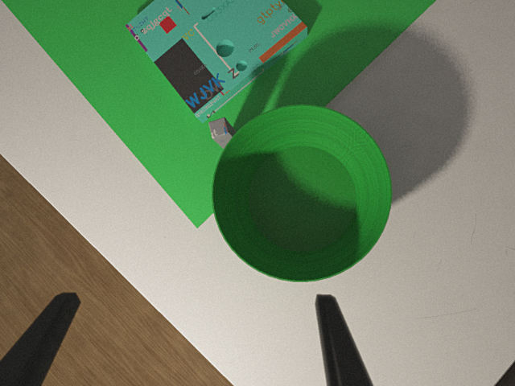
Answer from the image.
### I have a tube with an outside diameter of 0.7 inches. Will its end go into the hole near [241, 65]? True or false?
False.

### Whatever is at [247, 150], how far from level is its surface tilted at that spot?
70 degrees.

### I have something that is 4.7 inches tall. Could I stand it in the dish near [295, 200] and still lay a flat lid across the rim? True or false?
False.

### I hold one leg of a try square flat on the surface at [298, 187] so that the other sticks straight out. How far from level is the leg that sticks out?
90 degrees.

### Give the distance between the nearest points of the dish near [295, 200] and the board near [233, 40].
2.7 inches.

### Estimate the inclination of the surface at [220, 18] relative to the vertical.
90 degrees.

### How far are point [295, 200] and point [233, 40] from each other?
7.1 inches.

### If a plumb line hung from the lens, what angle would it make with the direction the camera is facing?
12 degrees.

